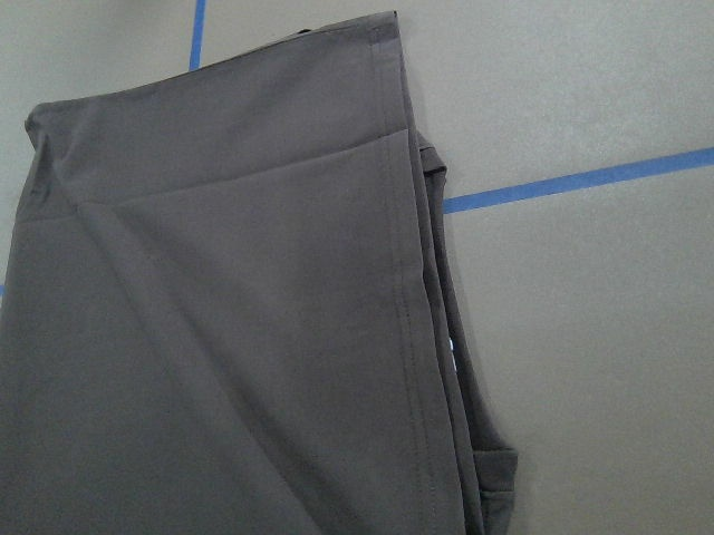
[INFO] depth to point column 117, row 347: 35.0 cm
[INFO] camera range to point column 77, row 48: 50.3 cm
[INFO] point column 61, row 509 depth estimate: 31.9 cm
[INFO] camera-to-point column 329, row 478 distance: 27.6 cm
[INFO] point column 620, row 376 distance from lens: 25.2 cm
